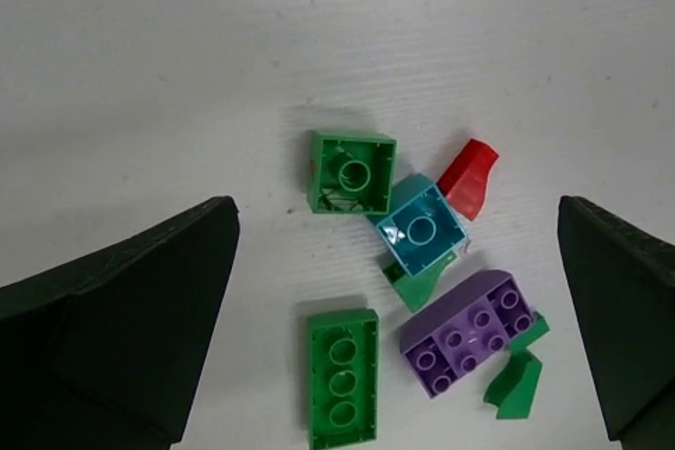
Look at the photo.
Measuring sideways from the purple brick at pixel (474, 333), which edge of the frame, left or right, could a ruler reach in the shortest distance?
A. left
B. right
B.
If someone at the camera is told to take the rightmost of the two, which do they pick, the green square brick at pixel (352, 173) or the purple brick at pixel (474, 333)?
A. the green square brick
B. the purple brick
B.
